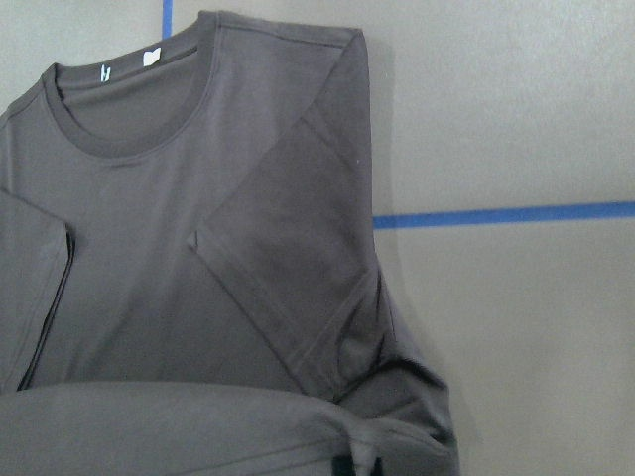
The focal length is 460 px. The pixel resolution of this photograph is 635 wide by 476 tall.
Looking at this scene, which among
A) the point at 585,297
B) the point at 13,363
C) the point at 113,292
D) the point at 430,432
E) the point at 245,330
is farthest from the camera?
the point at 13,363

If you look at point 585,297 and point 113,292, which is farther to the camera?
point 113,292

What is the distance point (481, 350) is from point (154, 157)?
306mm

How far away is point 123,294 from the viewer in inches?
15.64

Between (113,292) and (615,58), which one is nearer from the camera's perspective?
(615,58)

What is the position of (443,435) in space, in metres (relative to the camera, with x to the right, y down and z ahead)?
(0.082, 0.132, 0.304)

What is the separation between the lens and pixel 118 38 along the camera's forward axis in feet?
1.41

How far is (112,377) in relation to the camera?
1.290 ft

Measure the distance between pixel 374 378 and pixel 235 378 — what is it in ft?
0.36

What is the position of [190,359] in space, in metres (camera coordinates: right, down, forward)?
(-0.104, 0.099, 0.370)

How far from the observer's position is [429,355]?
313mm

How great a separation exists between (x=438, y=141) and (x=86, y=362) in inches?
13.71

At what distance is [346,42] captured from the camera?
0.35m

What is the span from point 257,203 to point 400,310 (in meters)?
0.14

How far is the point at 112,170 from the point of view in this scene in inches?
16.30

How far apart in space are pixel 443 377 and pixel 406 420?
0.04 metres

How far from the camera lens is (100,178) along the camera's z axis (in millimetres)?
418

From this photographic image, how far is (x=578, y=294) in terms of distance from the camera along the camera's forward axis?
0.943ft

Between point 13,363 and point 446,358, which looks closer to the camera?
point 446,358

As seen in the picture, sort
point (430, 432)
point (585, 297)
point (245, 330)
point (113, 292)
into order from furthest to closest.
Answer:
1. point (113, 292)
2. point (245, 330)
3. point (430, 432)
4. point (585, 297)

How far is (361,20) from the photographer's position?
35.2 cm

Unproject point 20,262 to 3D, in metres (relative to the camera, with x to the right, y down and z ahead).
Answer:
(-0.286, 0.025, 0.439)

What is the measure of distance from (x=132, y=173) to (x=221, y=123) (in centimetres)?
9.6
